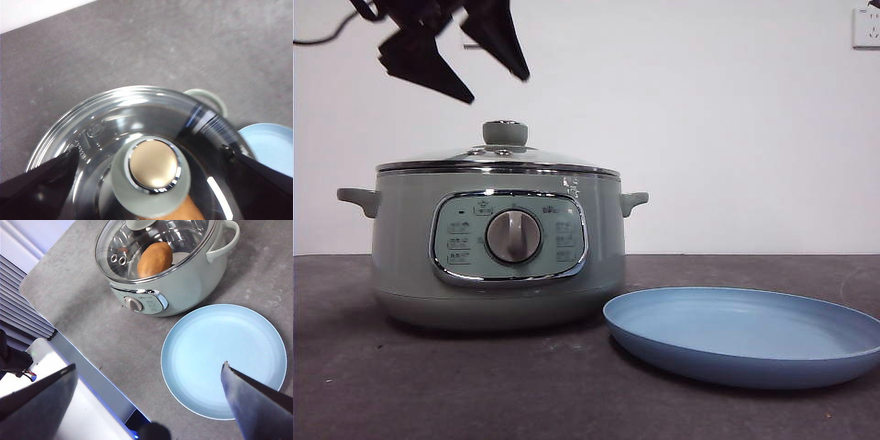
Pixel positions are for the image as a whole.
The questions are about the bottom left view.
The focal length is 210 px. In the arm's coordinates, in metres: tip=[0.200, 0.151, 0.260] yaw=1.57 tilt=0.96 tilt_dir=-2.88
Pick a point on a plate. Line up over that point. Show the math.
Plate: at (219, 353)
Spot straight below the gripper: (202, 421)
Gap right in the picture ~ 0.046 m
Gap up in the picture ~ 0.109 m
Picture right, in the arm's axes = (cos(yaw), sin(yaw)) = (cos(1.57), sin(1.57)) = (0.001, 1.000)
Picture up, in the arm's axes = (-sin(yaw), cos(yaw)) = (-1.000, 0.001)
Move = gap right * picture right + gap up * picture up = 0.046 * (0.001, 1.000) + 0.109 * (-1.000, 0.001) = (-0.109, 0.046) m
Target = tip + move = (0.200, 0.151) + (-0.109, 0.046) = (0.091, 0.197) m
Length of the move = sqrt((-0.109)**2 + 0.046**2) = 0.118 m
Lined up to begin with (within 0.02 m)? 0.118 >= 0.02, so no
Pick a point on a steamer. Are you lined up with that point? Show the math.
Steamer: at (183, 280)
Spot straight below the gripper: (202, 421)
Gap right in the picture ~ 0.009 m (as if seen from straight overhead; perspective puts the point's pixel left of the landing spot)
Gap up in the picture ~ 0.199 m
Picture right, in the arm's axes = (cos(yaw), sin(yaw)) = (cos(1.57), sin(1.57)) = (0.001, 1.000)
Picture up, in the arm's axes = (-sin(yaw), cos(yaw)) = (-1.000, 0.001)
Move = gap right * picture right + gap up * picture up = 0.009 * (0.001, 1.000) + 0.199 * (-1.000, 0.001) = (-0.199, 0.009) m
Target = tip + move = (0.200, 0.151) + (-0.199, 0.009) = (0.001, 0.160) m
Length of the move = sqrt((-0.199)**2 + 0.009**2) = 0.199 m
Lined up (within 0.02 m)? 0.199 >= 0.02, so no
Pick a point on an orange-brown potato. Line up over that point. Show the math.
Orange-brown potato: at (155, 260)
Spot straight below the gripper: (202, 421)
Gap right in the picture ~ -0.041 m
Gap up in the picture ~ 0.270 m
Picture right, in the arm's axes = (cos(yaw), sin(yaw)) = (cos(1.57), sin(1.57)) = (0.001, 1.000)
Picture up, in the arm's axes = (-sin(yaw), cos(yaw)) = (-1.000, 0.001)
Move = gap right * picture right + gap up * picture up = -0.041 * (0.001, 1.000) + 0.270 * (-1.000, 0.001) = (-0.270, -0.041) m
Target = tip + move = (0.200, 0.151) + (-0.270, -0.041) = (-0.070, 0.110) m
Length of the move = sqrt((-0.270)**2 + (-0.041)**2) = 0.273 m
Lined up to begin with (within 0.02 m)? 0.273 >= 0.02, so no
